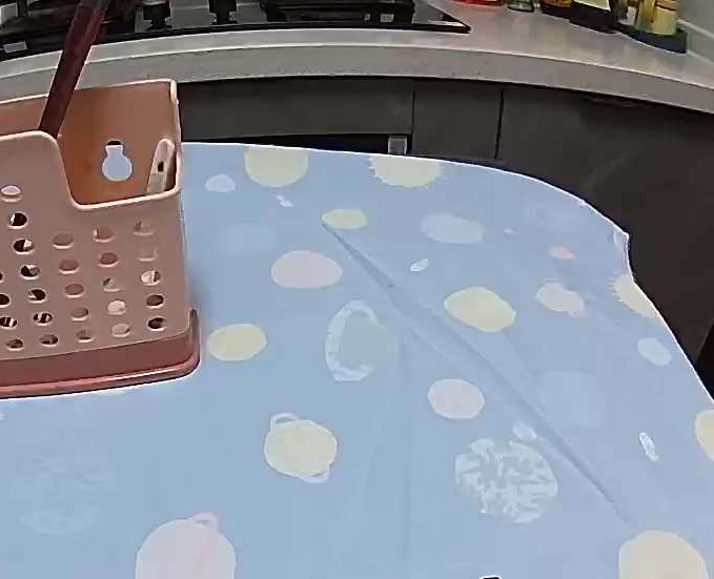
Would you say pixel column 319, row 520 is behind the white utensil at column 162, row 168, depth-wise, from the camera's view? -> nope
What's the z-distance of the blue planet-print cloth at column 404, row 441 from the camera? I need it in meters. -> 0.305 m
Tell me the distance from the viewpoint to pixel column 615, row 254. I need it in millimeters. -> 495 mm
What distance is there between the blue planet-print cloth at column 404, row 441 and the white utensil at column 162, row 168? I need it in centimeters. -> 18.0 cm
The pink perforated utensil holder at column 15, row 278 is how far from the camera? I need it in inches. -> 10.9 in
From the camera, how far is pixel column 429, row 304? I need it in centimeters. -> 40.3 cm
